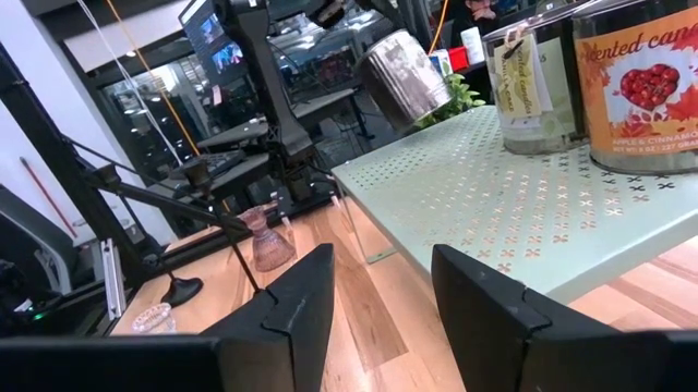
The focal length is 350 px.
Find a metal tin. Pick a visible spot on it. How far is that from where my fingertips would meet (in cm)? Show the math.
Where the fingertips would meet: at (391, 257), depth: about 10.9 cm
Metal tin: at (400, 77), depth: about 36.4 cm
Forward = object depth - fingertip depth = 36.4 - 10.9 = 25.5 cm
Right of the fingertips: about 3.5 cm
Down from the fingertips: about -14.3 cm
Straight-line distance = sqrt(forward^2 + right^2 + down^2) = sqrt(25.5^2 + 3.5^2 + (-14.3)^2) = 29.4 cm
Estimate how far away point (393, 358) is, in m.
0.314
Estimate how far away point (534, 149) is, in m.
0.262
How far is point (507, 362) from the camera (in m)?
0.065
